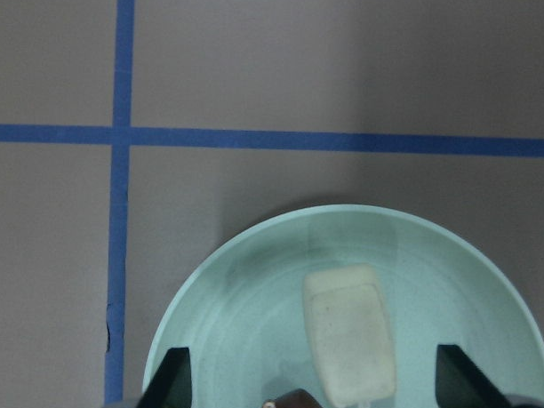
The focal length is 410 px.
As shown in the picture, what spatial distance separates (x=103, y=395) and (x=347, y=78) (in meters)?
0.215

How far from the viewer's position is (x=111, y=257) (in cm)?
22.3

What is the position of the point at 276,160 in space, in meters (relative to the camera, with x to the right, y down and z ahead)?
(0.002, -0.023, 0.219)

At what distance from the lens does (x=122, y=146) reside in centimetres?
22.2

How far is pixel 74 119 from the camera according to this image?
223 mm

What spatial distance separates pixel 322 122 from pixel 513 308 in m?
0.132

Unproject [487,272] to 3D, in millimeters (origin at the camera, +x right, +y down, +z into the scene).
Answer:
(105, 33, 197)

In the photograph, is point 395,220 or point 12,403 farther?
point 12,403

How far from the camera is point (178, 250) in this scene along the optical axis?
22.2cm

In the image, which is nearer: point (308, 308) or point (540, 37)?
point (308, 308)

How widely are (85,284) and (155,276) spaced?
0.038 m

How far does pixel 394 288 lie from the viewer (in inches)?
8.36

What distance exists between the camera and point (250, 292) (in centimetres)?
21.6

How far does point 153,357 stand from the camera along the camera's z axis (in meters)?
0.200

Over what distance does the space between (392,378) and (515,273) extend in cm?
9.1

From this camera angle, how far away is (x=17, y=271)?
225mm

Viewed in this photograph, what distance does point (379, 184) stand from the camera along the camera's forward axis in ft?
0.710

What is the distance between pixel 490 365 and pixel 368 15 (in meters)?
0.193

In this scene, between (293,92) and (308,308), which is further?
(293,92)

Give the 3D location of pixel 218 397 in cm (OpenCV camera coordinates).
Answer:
(-2.8, 10.3, 21.8)
